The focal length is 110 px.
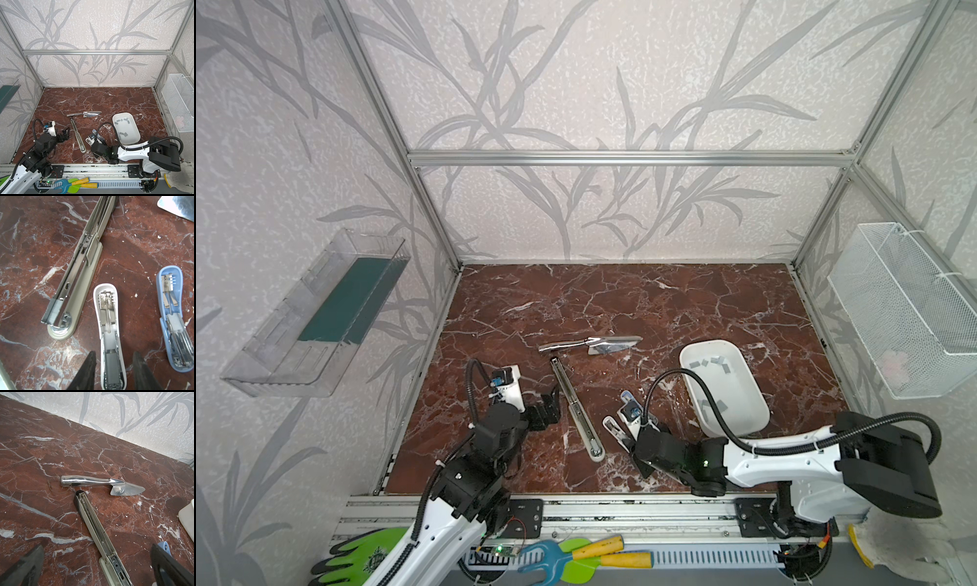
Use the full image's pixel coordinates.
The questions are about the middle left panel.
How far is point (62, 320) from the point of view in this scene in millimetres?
140

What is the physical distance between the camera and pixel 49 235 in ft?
0.74

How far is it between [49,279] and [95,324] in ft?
0.34

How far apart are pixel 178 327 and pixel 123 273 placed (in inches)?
4.02

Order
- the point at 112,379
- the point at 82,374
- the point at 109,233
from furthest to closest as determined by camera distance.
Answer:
the point at 109,233 > the point at 112,379 > the point at 82,374

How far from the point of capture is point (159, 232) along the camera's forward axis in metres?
0.18

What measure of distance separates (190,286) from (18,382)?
0.25m

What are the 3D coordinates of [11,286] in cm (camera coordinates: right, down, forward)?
(-13.3, -0.9, 19.7)

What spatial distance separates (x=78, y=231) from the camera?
0.714 ft

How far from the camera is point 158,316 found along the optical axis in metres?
0.14

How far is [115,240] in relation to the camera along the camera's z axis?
7.68 inches

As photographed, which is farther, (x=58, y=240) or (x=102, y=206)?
(x=58, y=240)

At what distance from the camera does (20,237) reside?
235 mm

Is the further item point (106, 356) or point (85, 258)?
point (85, 258)

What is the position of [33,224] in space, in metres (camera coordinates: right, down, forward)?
(-0.125, -0.129, 0.243)

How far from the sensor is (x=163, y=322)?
12.7 centimetres

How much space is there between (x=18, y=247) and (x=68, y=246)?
3.70 inches
